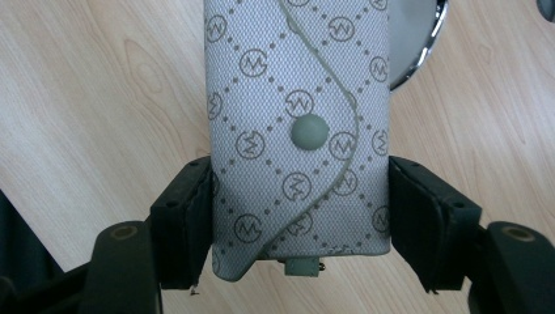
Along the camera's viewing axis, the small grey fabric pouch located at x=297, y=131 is 3 inches out.
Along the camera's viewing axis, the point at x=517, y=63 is 11 inches out.
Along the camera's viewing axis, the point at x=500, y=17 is 11 inches out.
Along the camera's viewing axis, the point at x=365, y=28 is 3 inches out.
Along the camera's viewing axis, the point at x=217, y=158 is 3 inches out.
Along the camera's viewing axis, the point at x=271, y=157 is 3 inches out.
